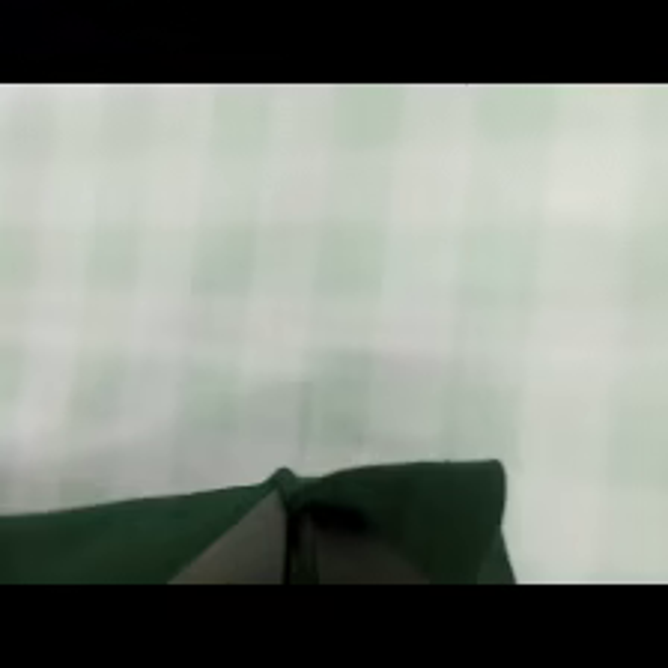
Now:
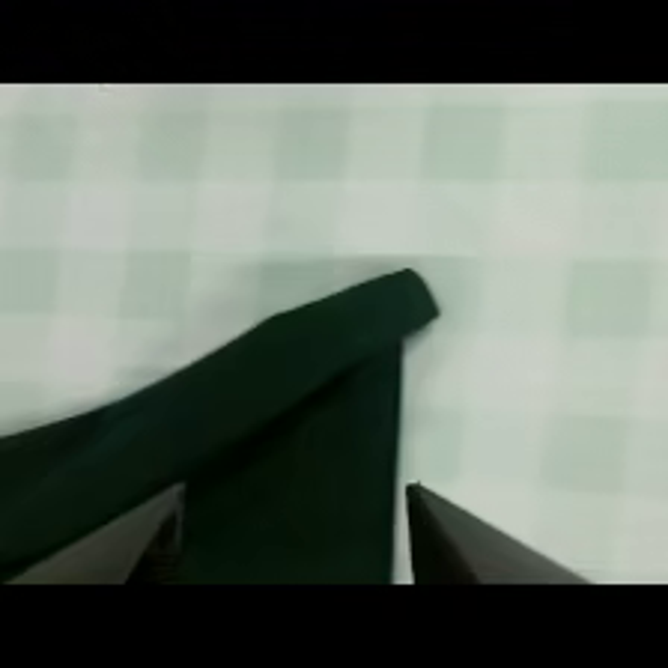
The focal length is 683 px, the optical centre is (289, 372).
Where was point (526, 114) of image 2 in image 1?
out of view
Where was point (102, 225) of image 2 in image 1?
[296, 196]
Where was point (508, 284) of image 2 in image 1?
out of view
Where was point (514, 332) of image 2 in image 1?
out of view
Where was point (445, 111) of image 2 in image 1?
out of view
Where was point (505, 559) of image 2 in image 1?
on the gripper
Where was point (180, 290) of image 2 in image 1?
[373, 261]
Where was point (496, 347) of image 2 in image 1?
out of view
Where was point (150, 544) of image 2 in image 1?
on the gripper
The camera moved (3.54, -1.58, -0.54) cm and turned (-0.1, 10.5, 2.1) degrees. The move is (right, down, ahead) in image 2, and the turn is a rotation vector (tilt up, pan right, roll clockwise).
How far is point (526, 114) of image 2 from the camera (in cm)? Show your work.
In image 1: out of view, so can't triangulate
Depth by eye ≈ 34.1 cm
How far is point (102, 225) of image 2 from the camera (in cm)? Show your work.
In image 1: (296, 196)
Lens distortion: small
Without the rotation = (296, 196) rotated by (0.1, -10.5, -2.1) degrees = (163, 194)
Shift in x = 163 - 102 = 61 px
Pixels from centre = 163 - 289 = -126 px
Depth = (focal length * move right - pixels from centre * move ahead) / shift = (683 * 3.54 - (-126) * (-0.54)) / 61 = (2417.82 - 68.04) / 61 = 2349.78 / 61 = 38.5 cm
